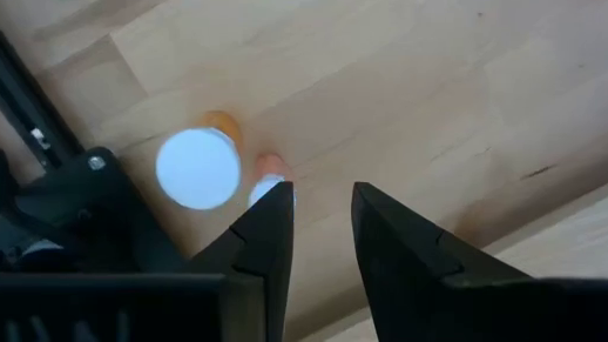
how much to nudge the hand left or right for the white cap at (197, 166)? Left 5.9 centimeters
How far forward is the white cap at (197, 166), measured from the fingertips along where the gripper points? About 9.0 centimeters
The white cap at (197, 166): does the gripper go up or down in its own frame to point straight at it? Down
